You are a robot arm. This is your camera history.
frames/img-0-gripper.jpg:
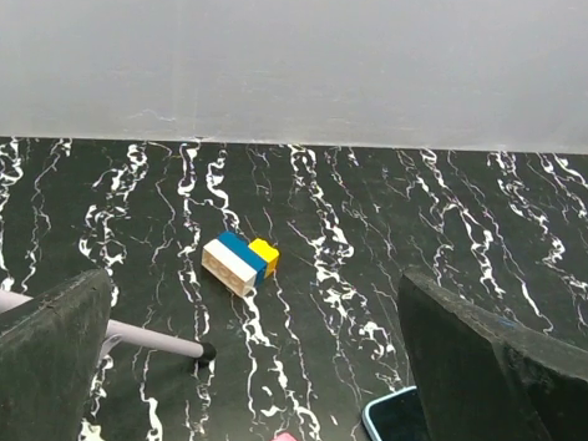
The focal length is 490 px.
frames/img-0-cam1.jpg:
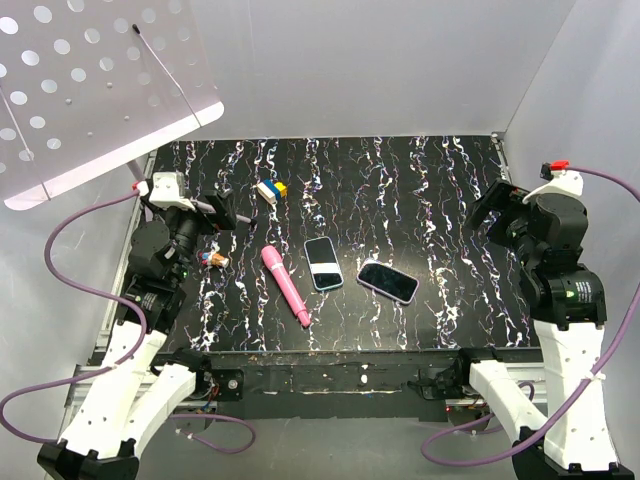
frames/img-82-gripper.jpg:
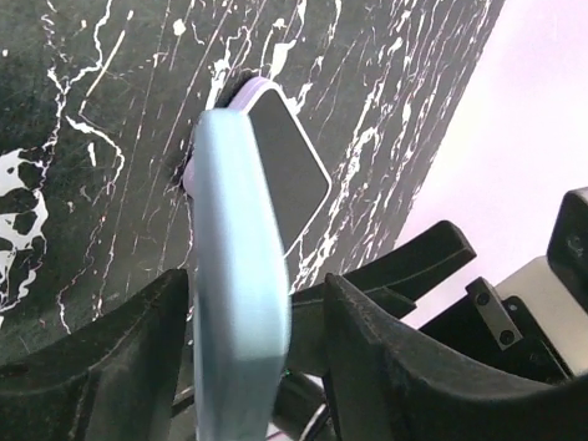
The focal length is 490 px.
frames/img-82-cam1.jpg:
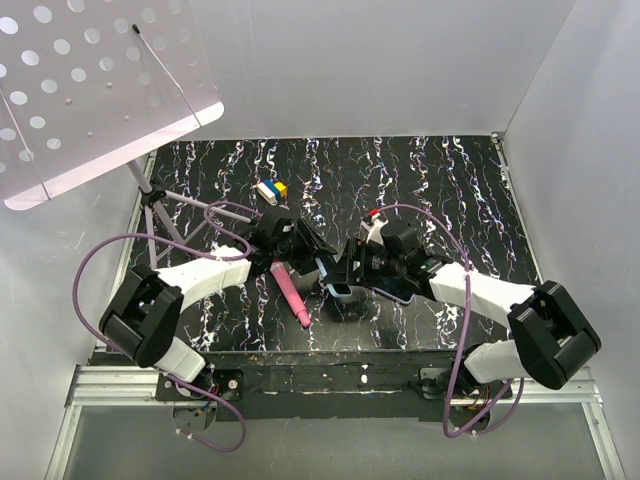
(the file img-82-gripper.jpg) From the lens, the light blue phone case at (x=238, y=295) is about 0.09 m away.
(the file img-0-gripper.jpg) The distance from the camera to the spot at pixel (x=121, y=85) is 0.62 m.
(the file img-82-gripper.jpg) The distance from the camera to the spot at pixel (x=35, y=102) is 0.16 m.
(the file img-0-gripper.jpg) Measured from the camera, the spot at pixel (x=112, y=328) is 0.33 m away.
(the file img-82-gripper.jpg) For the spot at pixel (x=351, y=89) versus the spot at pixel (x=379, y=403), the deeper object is the spot at pixel (x=351, y=89).
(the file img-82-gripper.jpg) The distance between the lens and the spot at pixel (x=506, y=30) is 0.61 m.
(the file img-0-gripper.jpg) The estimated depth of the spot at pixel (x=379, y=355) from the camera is 0.53 m.
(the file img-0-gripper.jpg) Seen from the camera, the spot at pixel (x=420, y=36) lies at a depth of 0.67 m.
